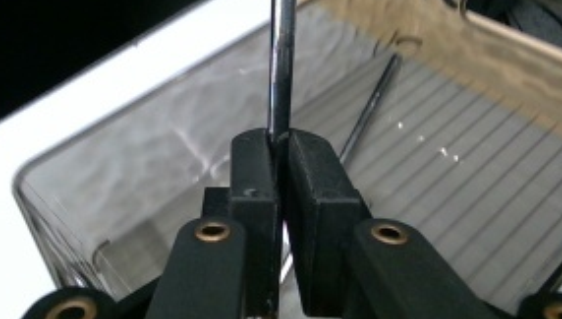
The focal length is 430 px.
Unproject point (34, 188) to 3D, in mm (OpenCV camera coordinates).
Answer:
(-101, 12, 165)

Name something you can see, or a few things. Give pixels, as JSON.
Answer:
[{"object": "thin metal chopstick", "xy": [283, 14]}]

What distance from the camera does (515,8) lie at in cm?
135.0

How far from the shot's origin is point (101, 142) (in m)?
0.181

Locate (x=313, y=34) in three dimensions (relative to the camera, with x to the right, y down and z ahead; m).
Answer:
(0.018, -0.071, 0.240)

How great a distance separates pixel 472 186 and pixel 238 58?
0.138 meters

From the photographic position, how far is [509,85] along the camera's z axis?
0.268 metres

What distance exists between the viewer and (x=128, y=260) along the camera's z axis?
21.8 cm

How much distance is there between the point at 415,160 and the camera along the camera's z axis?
24.5cm

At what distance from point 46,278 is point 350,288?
20.0 cm

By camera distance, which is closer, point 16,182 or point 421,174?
point 16,182

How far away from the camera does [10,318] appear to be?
8.10 inches

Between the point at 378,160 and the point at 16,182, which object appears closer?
the point at 16,182

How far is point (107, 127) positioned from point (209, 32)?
0.576 ft

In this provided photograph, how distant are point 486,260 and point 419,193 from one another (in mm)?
43

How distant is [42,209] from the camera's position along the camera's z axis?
0.167m

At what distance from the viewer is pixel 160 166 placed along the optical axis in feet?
0.712
